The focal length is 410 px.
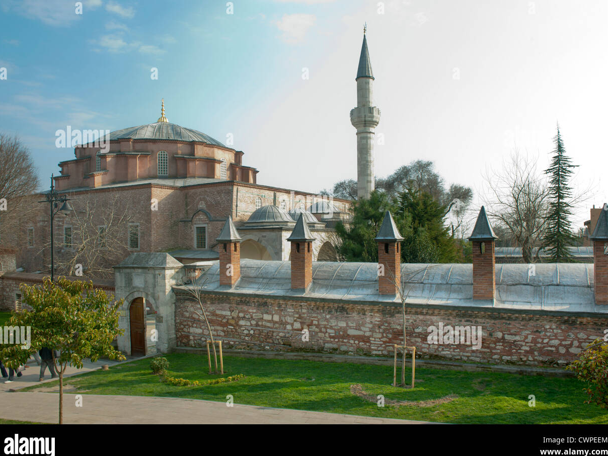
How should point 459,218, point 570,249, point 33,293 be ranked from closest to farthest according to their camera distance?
point 33,293
point 570,249
point 459,218

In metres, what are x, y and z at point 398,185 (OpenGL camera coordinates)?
(11.29, 5.03, -49.05)

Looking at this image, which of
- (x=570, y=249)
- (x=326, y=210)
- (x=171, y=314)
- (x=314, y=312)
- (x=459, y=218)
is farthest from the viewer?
(x=459, y=218)

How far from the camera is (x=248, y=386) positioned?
29.5 feet

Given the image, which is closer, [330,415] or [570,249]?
[330,415]

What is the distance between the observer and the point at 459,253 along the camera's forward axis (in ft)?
68.0

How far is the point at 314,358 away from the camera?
1083cm

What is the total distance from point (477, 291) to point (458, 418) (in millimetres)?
3583

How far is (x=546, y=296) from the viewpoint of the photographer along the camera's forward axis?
9120 millimetres

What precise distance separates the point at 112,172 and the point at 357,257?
62.8 feet

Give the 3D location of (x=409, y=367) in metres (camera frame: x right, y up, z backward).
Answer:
(2.44, -3.22, -9.48)

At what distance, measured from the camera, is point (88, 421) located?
7409mm

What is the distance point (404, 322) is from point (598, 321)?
3773mm

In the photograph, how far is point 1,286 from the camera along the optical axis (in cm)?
2350

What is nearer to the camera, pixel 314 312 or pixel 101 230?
pixel 314 312

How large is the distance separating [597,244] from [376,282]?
16.5ft

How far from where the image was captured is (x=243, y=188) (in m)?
25.3

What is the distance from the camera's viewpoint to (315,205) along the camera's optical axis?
106 feet

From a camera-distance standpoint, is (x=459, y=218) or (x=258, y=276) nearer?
(x=258, y=276)

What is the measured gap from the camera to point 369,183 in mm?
25609

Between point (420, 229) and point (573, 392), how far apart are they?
10414 millimetres
